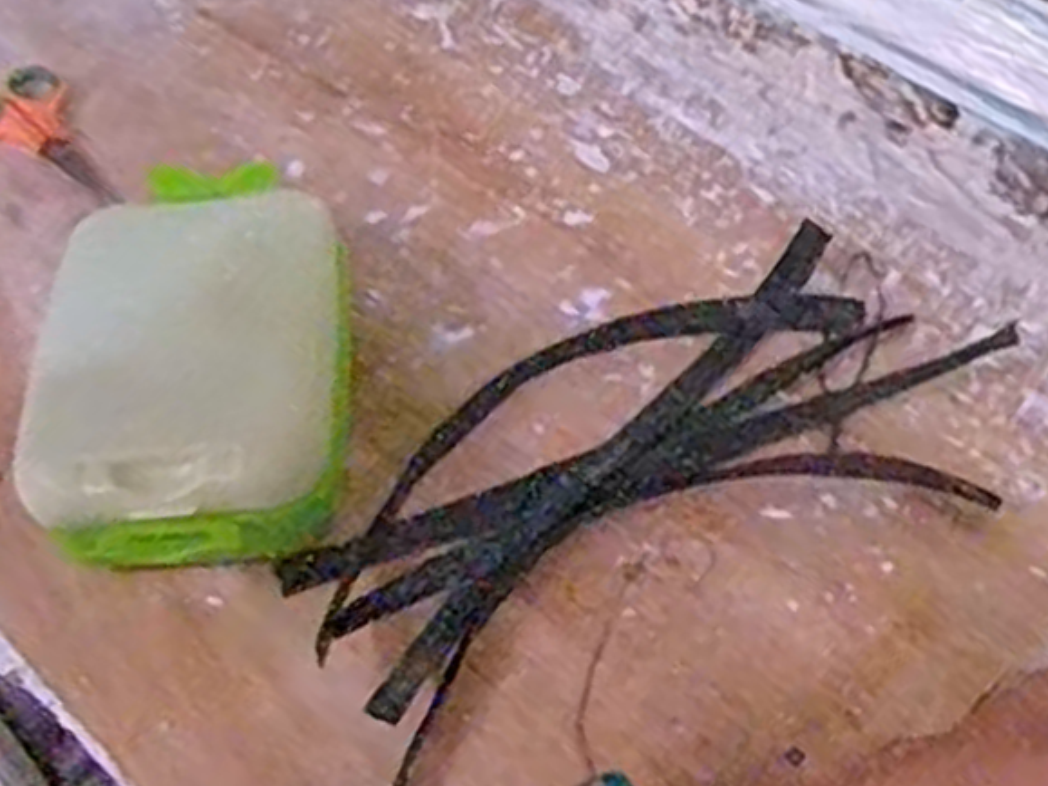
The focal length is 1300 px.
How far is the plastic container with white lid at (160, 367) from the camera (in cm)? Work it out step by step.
Opposite edges: (181, 169), (181, 567)
True span ≈ 16.2 cm
Span in pixels = 567 − 169 = 398 px
Distance = focal length × true span / span in pixels = 1300 × 16.2 / 398 = 52.9 cm
